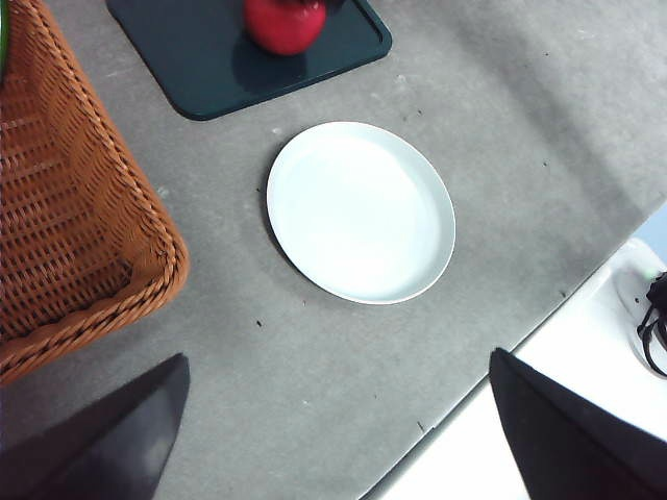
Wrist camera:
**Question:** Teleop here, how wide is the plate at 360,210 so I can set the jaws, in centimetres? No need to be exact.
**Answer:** roughly 19 cm

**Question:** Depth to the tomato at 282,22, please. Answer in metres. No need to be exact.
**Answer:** About 0.45 m.

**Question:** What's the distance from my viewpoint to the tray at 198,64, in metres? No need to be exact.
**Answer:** The tray at 198,64 sits about 0.46 m away.

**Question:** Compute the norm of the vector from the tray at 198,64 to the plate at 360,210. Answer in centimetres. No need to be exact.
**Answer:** They're about 21 cm apart.

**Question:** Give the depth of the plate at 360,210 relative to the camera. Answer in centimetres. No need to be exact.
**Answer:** The plate at 360,210 sits about 45 cm away.

